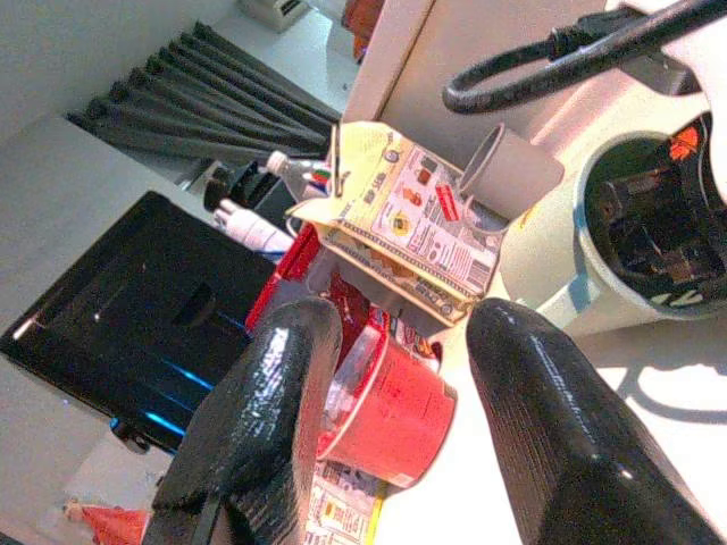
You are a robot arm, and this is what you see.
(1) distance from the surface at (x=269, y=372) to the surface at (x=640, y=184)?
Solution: Estimated: 6.9 inches.
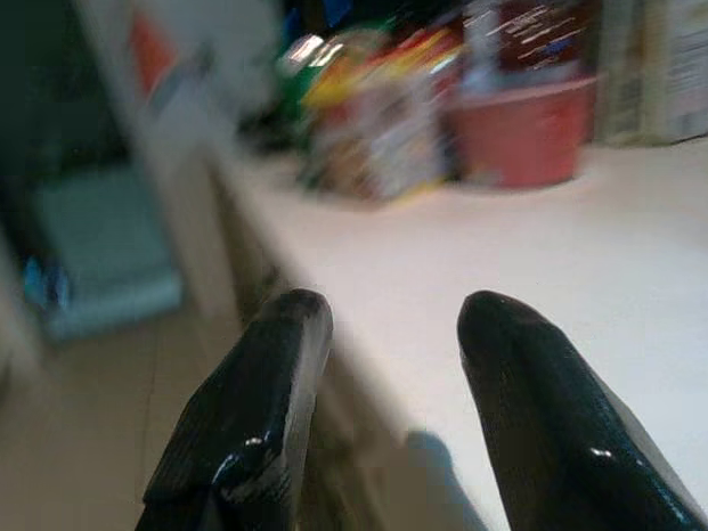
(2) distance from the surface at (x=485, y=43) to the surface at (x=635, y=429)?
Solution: Estimated: 20.0 inches.
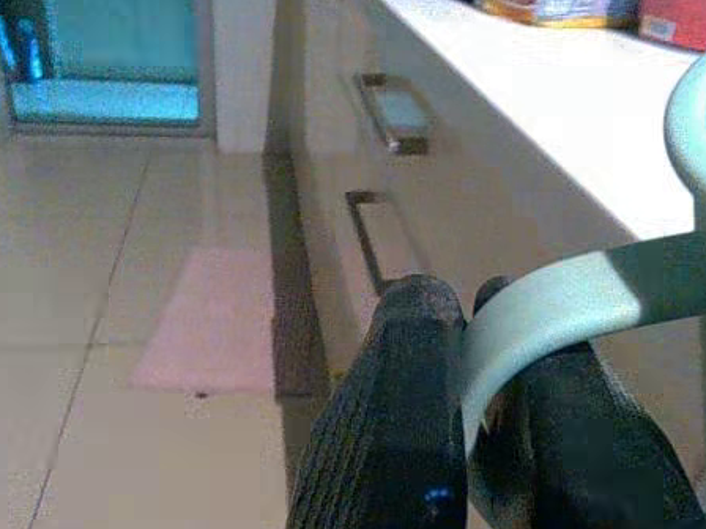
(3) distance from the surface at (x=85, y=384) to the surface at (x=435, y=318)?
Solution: Estimated: 50.2 inches.
